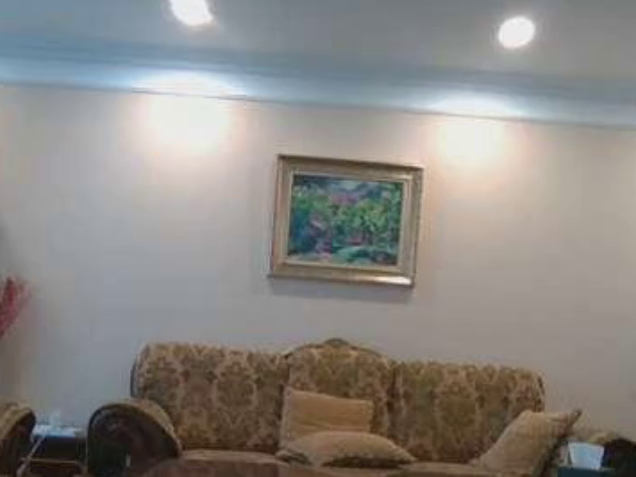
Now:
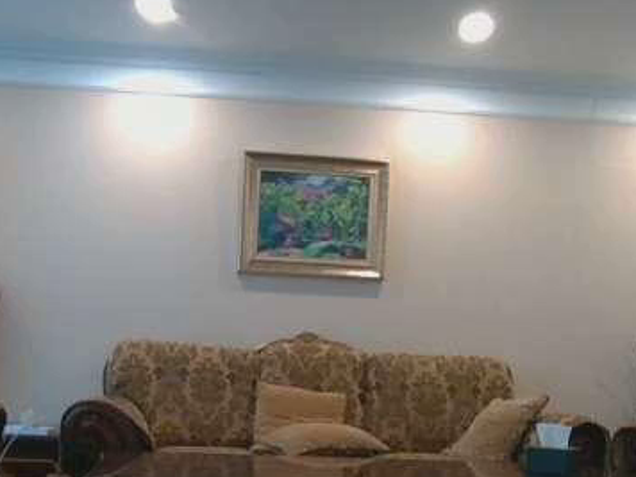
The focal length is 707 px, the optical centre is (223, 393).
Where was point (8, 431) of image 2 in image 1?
[36, 432]
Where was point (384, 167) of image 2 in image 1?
[418, 172]
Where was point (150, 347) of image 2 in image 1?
[179, 349]
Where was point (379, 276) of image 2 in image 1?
[410, 282]
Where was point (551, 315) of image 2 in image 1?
[585, 325]
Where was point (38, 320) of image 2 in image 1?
[67, 320]
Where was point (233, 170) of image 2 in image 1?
[264, 173]
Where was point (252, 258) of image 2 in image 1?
[282, 261]
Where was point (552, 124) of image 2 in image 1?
[592, 130]
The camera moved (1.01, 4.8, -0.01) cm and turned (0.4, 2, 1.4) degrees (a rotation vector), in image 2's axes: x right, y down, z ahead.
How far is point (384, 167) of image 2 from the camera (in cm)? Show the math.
Match in image 1: (418, 172)
Lens distortion: small
Without the rotation = (418, 172) rotated by (-0.4, -2, -1.4) degrees = (386, 175)
Parallax in y = 175 − 167 = 8 px, too small to triangulate
Depth by eye ≈ 391.5 cm
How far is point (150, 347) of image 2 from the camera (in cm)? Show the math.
Match in image 1: (179, 349)
Lens distortion: small
Without the rotation = (179, 349) rotated by (-0.4, -2, -1.4) degrees = (153, 355)
Parallax in y = 355 − 347 = 8 px, too small to triangulate
Depth by eye ≈ 356.4 cm
